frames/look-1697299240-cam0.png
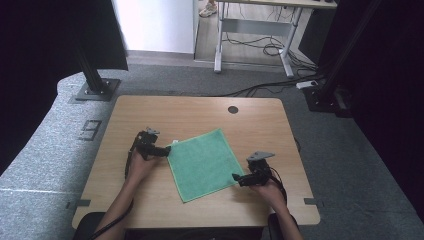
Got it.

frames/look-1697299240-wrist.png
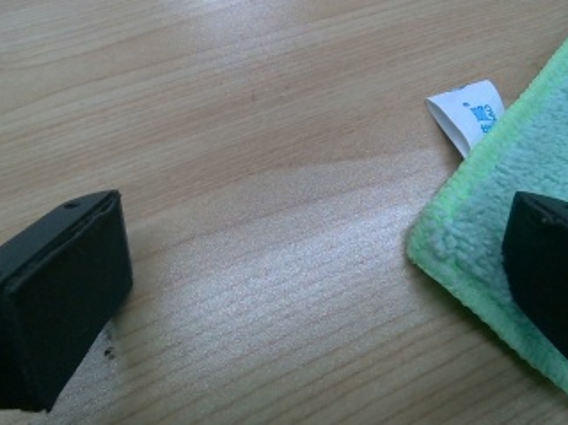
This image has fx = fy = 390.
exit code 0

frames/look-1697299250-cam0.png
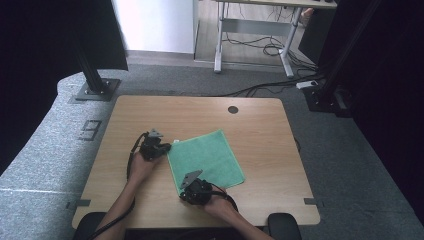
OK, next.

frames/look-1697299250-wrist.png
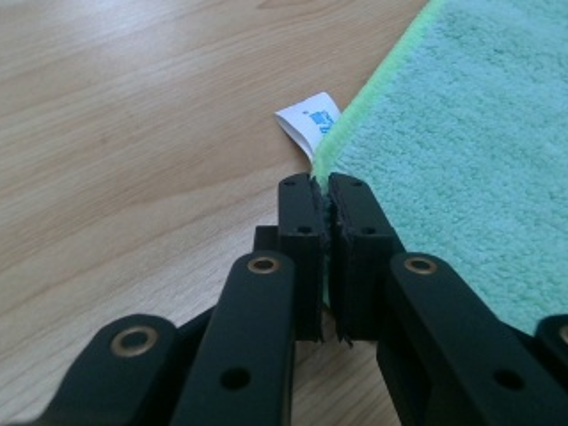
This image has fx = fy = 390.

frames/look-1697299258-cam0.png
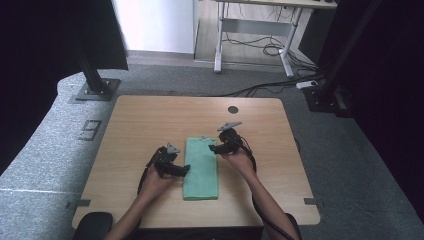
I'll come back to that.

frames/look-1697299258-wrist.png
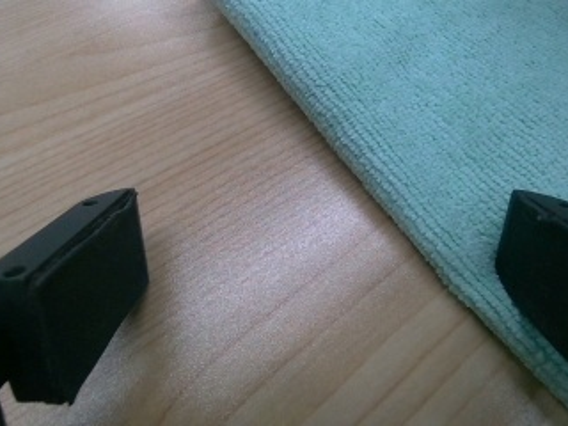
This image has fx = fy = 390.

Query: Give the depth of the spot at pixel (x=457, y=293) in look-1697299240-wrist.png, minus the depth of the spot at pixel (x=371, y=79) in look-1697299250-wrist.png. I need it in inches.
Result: -2.2 inches.
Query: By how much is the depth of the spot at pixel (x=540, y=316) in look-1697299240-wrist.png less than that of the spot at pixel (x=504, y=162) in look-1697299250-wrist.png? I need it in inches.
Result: 1.8 inches.
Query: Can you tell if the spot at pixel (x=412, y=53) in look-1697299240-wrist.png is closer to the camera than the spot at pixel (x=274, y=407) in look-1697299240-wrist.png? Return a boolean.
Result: False
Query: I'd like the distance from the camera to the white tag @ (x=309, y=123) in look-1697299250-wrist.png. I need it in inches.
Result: About 5.1 inches.
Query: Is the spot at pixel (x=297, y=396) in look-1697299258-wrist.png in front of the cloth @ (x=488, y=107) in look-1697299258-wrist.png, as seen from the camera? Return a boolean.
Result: True
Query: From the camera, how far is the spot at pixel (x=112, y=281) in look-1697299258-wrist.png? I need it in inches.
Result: About 3.0 inches.
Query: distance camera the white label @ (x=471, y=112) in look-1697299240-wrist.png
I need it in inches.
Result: About 4.5 inches.
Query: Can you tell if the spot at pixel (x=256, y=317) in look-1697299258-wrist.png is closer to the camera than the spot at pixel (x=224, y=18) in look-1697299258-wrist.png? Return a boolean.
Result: True
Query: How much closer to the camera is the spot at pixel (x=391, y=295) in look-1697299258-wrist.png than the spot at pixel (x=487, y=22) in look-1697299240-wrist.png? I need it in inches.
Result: 1.4 inches.
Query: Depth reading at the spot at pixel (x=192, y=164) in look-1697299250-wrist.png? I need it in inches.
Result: About 4.8 inches.
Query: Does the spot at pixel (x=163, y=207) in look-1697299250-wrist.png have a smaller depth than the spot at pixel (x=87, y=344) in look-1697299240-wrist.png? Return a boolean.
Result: False
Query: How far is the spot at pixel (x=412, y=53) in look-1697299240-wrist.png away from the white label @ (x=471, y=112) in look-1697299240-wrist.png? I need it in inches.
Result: About 1.1 inches.
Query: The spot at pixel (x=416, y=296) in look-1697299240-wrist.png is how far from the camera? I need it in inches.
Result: About 3.7 inches.
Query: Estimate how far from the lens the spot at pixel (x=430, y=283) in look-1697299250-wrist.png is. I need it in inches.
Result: About 2.6 inches.
